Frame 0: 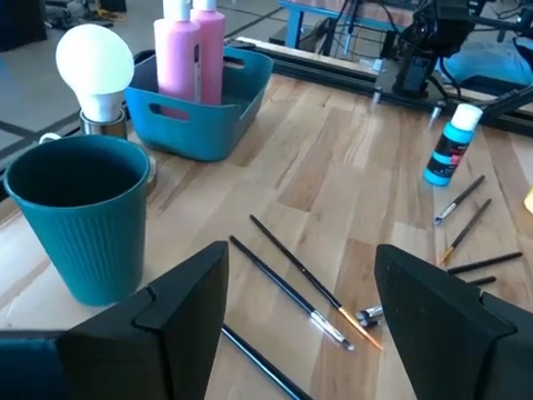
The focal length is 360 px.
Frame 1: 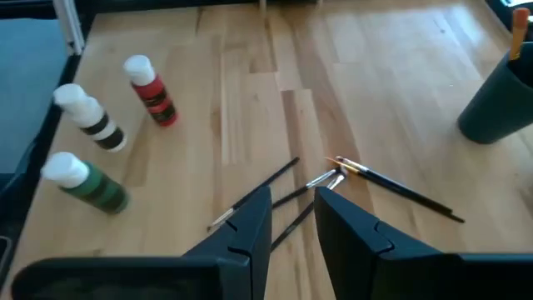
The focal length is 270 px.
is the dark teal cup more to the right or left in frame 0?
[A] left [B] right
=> [A] left
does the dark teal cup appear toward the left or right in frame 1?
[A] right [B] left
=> [A] right
